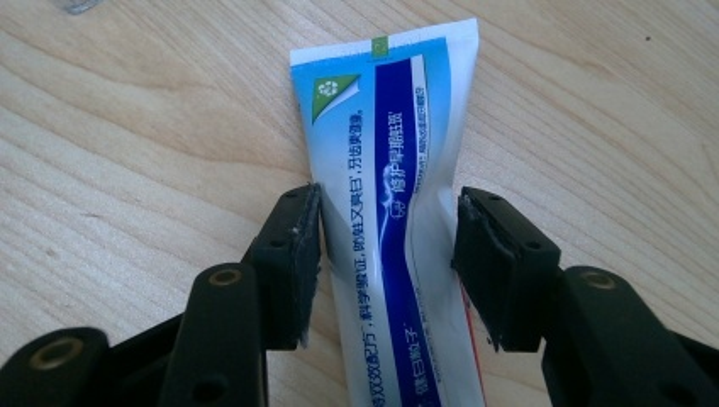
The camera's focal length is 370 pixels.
how far is it the toothpaste tube near (399, 221) to pixel (594, 77)
I need it in mm. Tell me briefly. Answer: That's roughly 100 mm.
How far away from the viewer does the toothpaste tube near (399, 221) sit? I need it in mm. Tell me briefly. Answer: 99 mm, roughly.
From pixel (446, 153), how far is pixel (72, 255)? I need it in mm. Tell me briefly. Answer: Approximately 115 mm.
What's the z-distance of pixel (446, 153) from the camera? I need it in mm. Tell me briefly. Answer: 89 mm or so.
Where along the depth axis is pixel (451, 100), counting from the camera? I need it in mm. Tell me briefly. Answer: Approximately 100 mm.
Could you work out the distance between pixel (129, 192) and pixel (560, 100)? I need it in mm. Tell me briefly. Answer: Somewhere around 151 mm.
Determine the additional camera distance of pixel (560, 100) over pixel (72, 255). I need it in mm. Tell me briefly. Answer: By about 22 mm.
